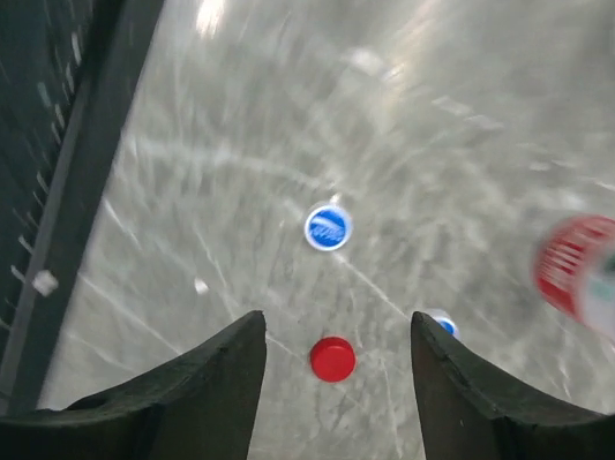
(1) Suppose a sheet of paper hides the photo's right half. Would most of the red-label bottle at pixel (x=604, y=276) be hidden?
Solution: yes
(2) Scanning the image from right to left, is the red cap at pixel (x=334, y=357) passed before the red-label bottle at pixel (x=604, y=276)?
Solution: no
